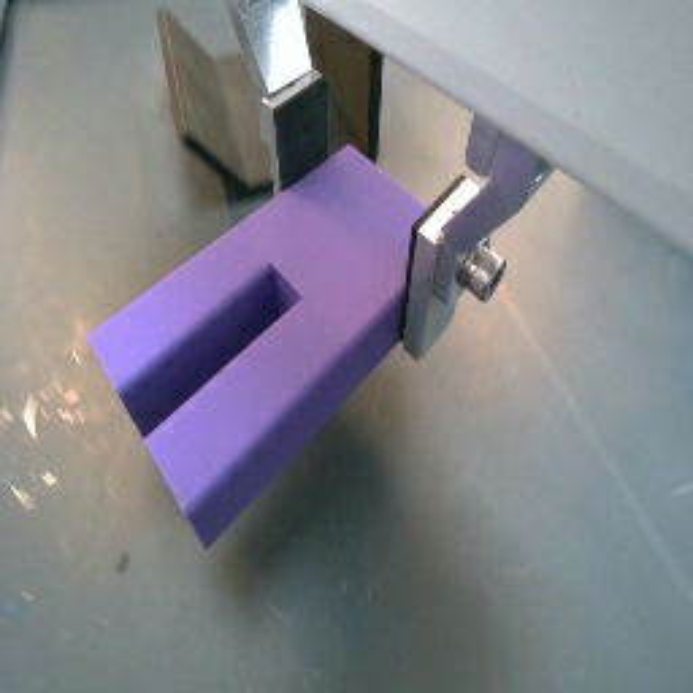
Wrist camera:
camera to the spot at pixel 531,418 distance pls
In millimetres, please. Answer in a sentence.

The distance from the camera to the spot at pixel 531,418 is 168 millimetres.

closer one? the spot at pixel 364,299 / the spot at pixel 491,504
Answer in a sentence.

Of the spot at pixel 491,504 and the spot at pixel 364,299, the one nearer the lens is the spot at pixel 364,299.

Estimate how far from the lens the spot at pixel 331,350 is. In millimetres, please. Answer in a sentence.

From the look of it, the spot at pixel 331,350 is 121 millimetres from the camera.

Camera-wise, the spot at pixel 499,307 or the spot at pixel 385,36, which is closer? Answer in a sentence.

Of the spot at pixel 385,36 and the spot at pixel 499,307, the one nearer the lens is the spot at pixel 385,36.

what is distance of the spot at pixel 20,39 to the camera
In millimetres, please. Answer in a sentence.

The distance between the camera and the spot at pixel 20,39 comes out to 327 millimetres.

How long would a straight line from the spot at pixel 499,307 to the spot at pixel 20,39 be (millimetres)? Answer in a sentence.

A string stretched from the spot at pixel 499,307 to the spot at pixel 20,39 would measure 386 millimetres.

